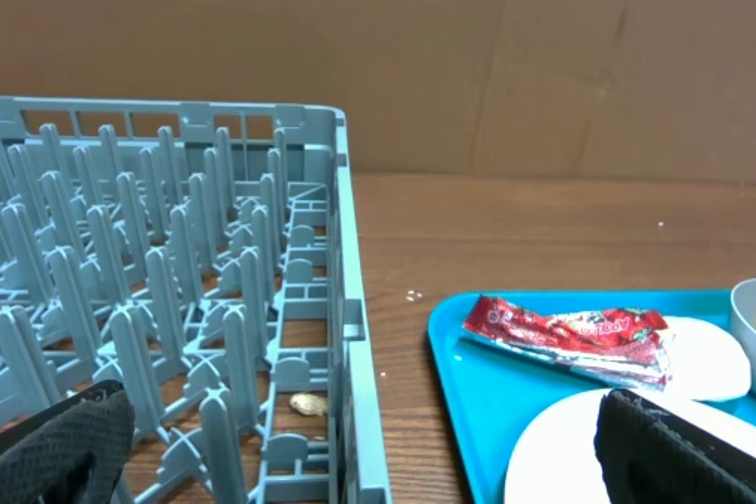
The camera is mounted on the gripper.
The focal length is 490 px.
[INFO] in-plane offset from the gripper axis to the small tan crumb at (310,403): 3.4 cm to the left / 14.4 cm down.
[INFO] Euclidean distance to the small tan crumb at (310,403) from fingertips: 20.7 cm.
